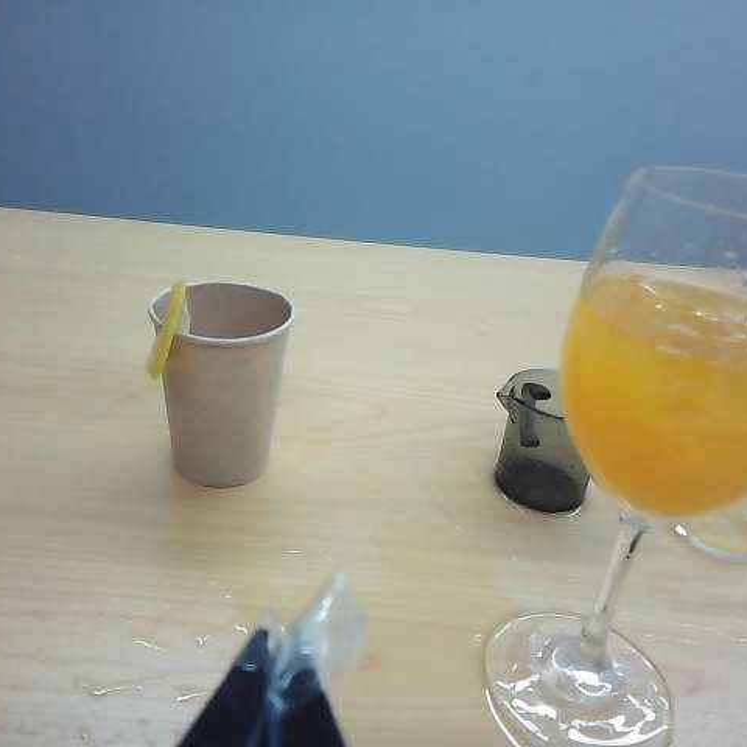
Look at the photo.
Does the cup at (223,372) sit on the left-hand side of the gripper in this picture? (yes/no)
Yes.
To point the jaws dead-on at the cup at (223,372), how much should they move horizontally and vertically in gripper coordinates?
0.051 metres to the left / 0.084 metres down.
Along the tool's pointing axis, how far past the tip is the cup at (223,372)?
0.232 metres.
